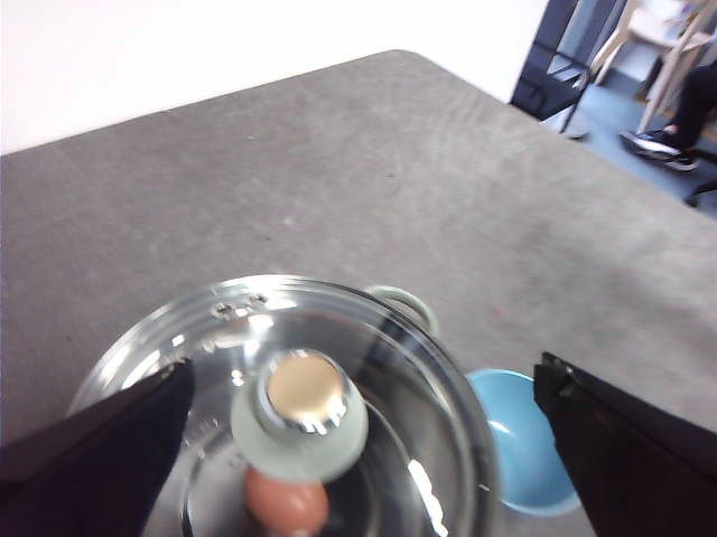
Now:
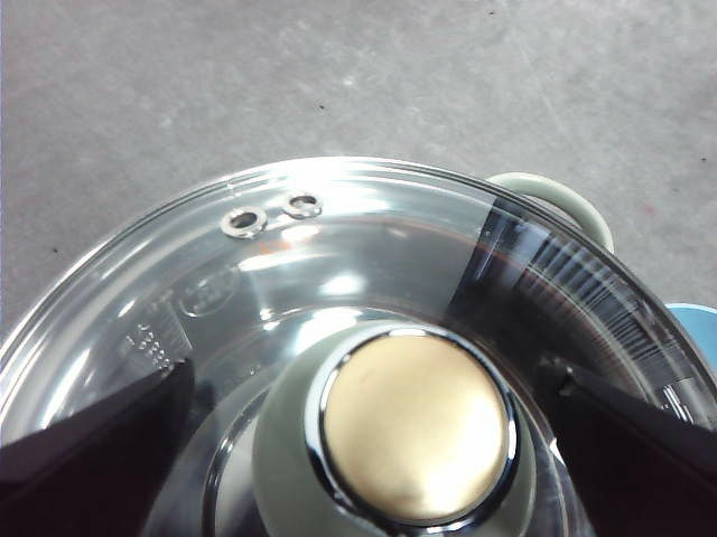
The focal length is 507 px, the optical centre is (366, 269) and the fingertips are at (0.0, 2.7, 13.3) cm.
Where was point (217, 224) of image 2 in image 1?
[208, 311]
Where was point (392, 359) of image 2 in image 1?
[298, 366]
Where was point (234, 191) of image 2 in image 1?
[217, 294]
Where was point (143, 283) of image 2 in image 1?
[166, 345]
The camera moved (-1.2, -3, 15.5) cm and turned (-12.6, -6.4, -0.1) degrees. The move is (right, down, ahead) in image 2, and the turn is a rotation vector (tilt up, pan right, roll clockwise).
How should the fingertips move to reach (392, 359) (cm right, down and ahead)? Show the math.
In image 1: (298, 366)
Lens distortion: small
Without the rotation = (298, 366) rotated by (12.6, 6.4, 0.1) degrees = (356, 253)
Shift in y = 253 - 359 = -106 px
Pixels from centre = 253 - 269 = -16 px
Depth = (focal length · move down - pixels from centre · move ahead) / shift = (507 · (-3) - (-16) · 15.5) / (-106) = (-1521 - (-248)) / (-106) = -1273 / (-106) = 12.0 cm
Right of the camera = (x - centre x) · depth / focal length = (392 - 366) · 12.0 / 507 = 0.6 cm
Down from the camera = (y - centre y) · depth / focal length = (359 - 269) · 12.0 / 507 = 2.1 cm
Offset = (right, down, depth) - fingertips = (0.6, 2.1, 12.0) - (0.0, 2.7, 13.3) = (0.6, -0.6, -1.3) cm
Between the fingers? yes
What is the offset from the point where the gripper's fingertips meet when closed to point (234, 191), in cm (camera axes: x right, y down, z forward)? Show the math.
In image 1: (217, 294)
Lens distortion: small
Without the rotation = (217, 294) rotated by (12.6, 6.4, 0.1) degrees = (276, 182)
Shift in x = 276 - 234 = 42 px
Pixels from centre = 276 - 366 = -90 px
Depth = (focal length · move right - pixels from centre · move ahead) / shift = (507 · (-1.2) - (-90) · 15.5) / 42 = (-608.4 - (-1395)) / 42 = 786.6 / 42 = 18.7 cm
Right of the camera = (x - centre x) · depth / focal length = (234 - 366) · 18.7 / 507 = -4.9 cm
Down from the camera = (y - centre y) · depth / focal length = (191 - 269) · 18.7 / 507 = -2.9 cm
Offset = (right, down, depth) - fingertips = (-4.9, -2.9, 18.7) - (0.0, 2.7, 13.3) = (-4.9, -5.6, 5.4) cm
Between the fingers? no
